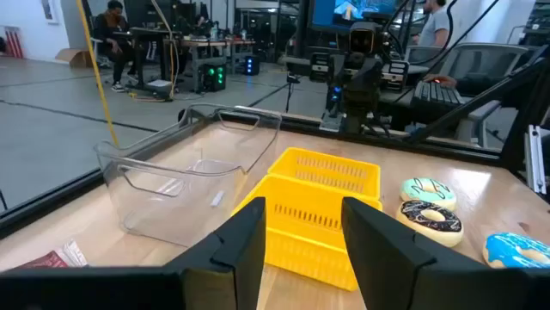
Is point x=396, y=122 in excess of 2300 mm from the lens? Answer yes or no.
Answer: No
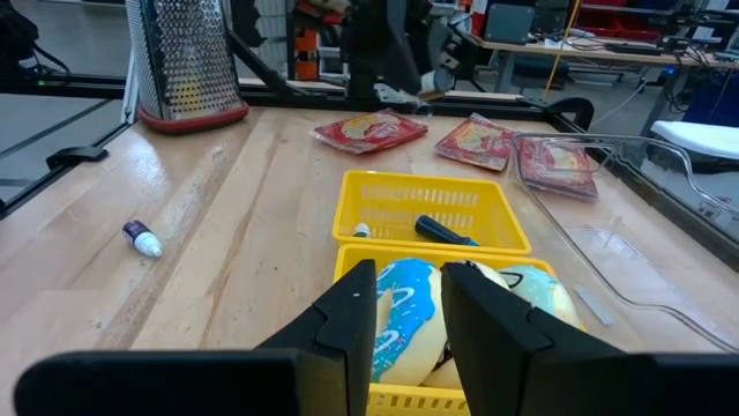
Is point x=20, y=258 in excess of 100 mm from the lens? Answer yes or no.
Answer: Yes
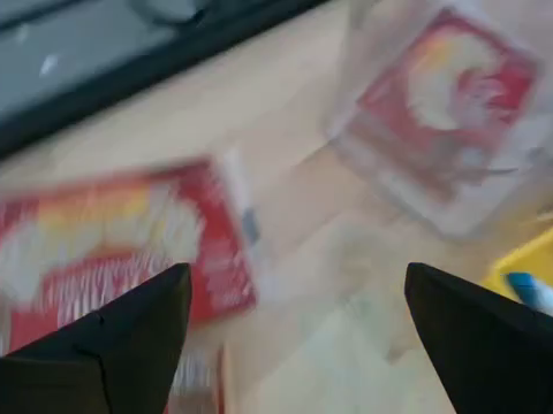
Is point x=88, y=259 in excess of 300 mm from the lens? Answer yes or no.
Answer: No
